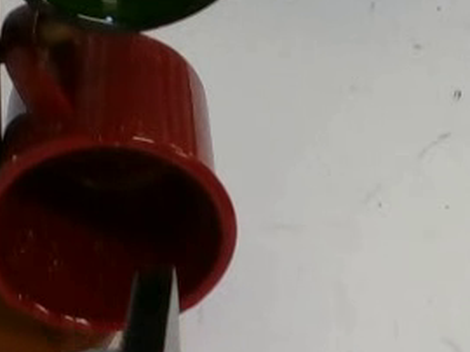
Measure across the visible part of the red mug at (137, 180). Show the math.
Real size ≈ 8.1 cm
Edge pixels: (4, 161), (226, 194)
Apparent size = √((226 - 4)² + (194 - 161)²) = 224 px
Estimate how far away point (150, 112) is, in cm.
39.2
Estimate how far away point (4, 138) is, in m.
0.419
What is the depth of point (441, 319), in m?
0.497
